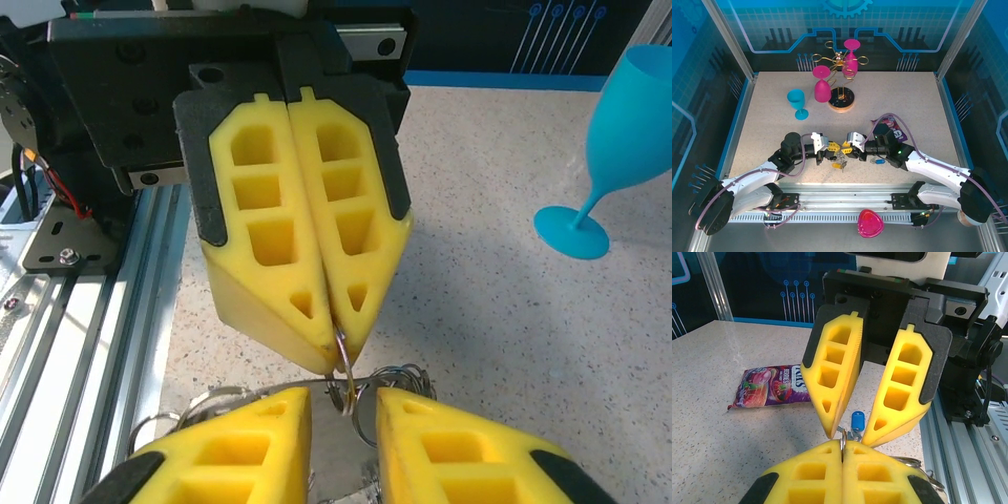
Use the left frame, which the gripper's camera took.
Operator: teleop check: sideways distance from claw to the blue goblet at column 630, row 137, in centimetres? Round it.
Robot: Maybe 22 centimetres right.
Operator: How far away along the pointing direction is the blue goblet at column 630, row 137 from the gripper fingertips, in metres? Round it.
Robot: 0.24 metres from the fingertips.
